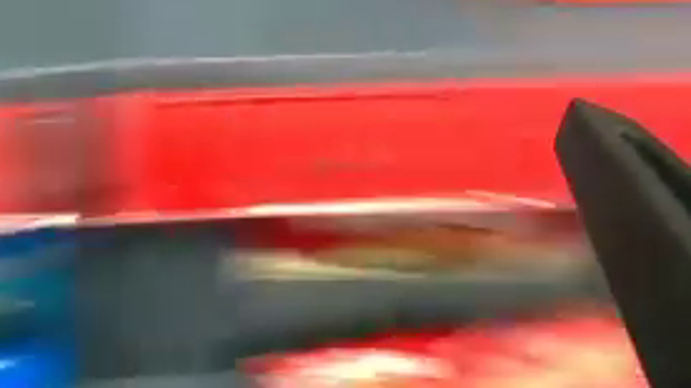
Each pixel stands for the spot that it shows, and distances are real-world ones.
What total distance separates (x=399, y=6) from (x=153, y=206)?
0.330ft

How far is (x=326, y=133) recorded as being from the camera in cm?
25.3

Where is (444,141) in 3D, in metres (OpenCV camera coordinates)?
(0.029, -0.017, 0.262)

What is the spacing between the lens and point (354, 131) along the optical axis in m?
0.25

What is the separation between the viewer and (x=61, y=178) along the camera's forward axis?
0.790 feet

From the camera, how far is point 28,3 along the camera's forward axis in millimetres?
248

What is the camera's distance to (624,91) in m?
0.26

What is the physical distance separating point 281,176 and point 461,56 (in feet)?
0.21

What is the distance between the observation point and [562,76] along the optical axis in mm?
259

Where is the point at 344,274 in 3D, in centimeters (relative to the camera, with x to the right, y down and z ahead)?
(-0.3, 5.2, 54.7)

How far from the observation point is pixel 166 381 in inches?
21.16

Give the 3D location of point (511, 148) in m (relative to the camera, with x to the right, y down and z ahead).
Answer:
(0.050, -0.014, 0.268)

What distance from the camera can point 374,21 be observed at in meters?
0.26

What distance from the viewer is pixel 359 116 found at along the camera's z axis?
0.25 metres
